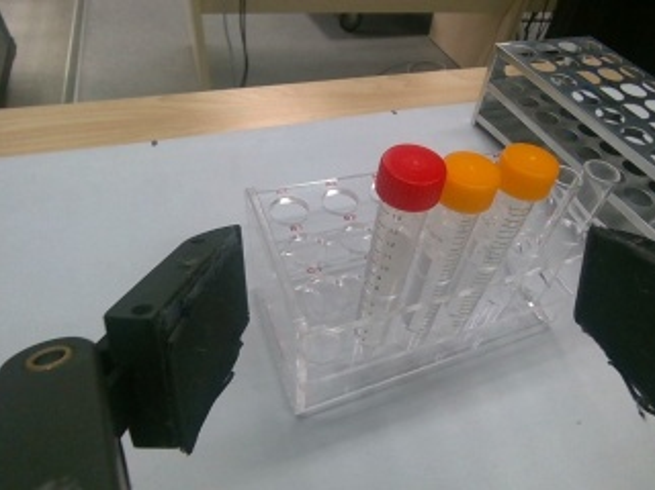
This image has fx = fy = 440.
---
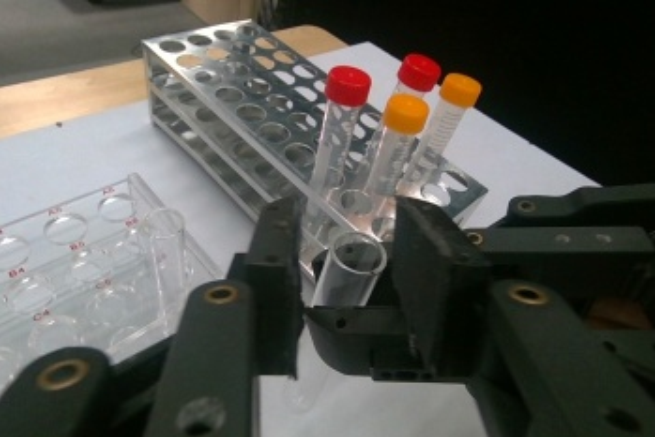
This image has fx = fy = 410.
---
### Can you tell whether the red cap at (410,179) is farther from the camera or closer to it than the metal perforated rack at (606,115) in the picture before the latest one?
closer

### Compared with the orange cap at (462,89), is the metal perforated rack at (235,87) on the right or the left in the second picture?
left

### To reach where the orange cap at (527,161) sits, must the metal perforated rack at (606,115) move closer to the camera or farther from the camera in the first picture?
closer

